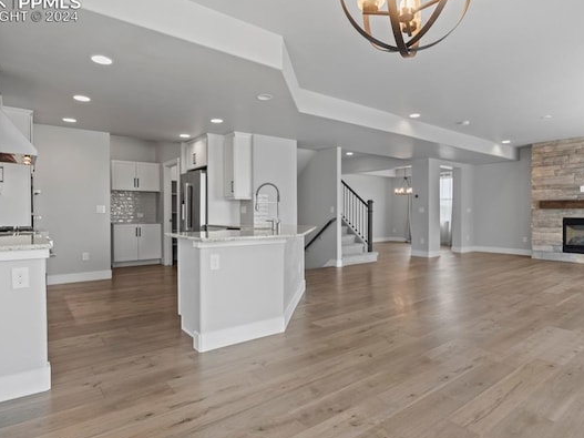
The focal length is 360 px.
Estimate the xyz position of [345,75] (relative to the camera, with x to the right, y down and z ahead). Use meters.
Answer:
(0.63, -1.67, 4.20)

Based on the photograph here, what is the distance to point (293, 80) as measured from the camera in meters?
4.05

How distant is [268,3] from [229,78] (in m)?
0.91

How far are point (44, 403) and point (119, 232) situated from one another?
5.45m

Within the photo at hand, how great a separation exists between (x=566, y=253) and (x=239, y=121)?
306 inches

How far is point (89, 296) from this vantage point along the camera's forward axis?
15.9 feet

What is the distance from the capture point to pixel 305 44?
342cm

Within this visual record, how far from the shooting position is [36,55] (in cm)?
308

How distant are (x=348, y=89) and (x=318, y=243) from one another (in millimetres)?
3816

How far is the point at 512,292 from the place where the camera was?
4.98 metres

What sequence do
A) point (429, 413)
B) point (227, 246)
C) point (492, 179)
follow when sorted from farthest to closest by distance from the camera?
point (492, 179) > point (227, 246) > point (429, 413)

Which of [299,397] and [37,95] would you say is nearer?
[299,397]

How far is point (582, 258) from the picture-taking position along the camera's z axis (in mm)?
7771

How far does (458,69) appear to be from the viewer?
3972mm

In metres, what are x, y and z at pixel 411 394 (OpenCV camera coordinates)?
(0.75, 1.09, 2.23)

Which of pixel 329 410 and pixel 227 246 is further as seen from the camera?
pixel 227 246

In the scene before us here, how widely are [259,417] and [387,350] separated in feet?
4.32

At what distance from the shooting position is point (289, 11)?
286 cm

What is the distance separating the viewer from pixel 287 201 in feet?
21.9

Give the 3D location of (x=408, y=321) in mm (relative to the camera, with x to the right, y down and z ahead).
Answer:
(1201, 1051, 3683)

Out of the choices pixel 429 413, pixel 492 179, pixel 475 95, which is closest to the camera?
pixel 429 413

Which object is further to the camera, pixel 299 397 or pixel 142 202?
pixel 142 202

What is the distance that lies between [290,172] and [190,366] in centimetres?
450
